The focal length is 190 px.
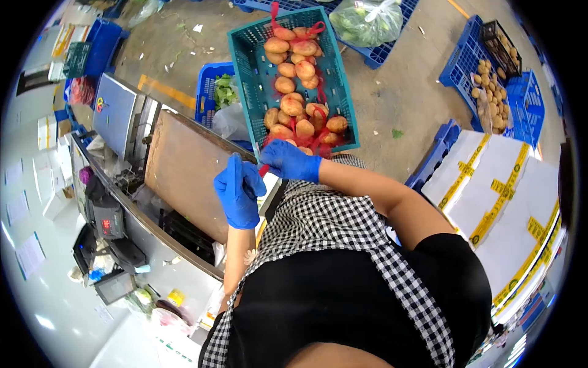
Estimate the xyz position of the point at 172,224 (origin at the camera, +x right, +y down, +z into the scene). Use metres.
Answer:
(-0.893, 0.301, 1.264)

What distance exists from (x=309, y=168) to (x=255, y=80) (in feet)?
2.090

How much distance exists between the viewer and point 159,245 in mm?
732

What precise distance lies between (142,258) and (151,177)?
1.570ft

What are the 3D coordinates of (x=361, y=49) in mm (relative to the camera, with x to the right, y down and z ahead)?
(448, -810, 835)

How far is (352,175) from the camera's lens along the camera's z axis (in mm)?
366

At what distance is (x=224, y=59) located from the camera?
44.09 inches

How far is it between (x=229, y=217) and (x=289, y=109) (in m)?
0.580

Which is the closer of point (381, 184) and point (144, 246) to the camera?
point (381, 184)

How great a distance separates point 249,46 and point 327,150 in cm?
62.6

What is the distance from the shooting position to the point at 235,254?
11.81 inches

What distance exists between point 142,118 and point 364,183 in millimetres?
1219

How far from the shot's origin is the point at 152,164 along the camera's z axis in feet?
2.659

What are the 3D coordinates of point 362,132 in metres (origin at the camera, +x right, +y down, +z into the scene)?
(0.516, -0.365, 1.166)

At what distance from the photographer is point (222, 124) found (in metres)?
0.826

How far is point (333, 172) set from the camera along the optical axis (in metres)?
0.381

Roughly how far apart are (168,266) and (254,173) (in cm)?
89.5

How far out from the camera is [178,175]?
0.813 metres

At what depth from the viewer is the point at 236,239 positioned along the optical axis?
0.295 meters
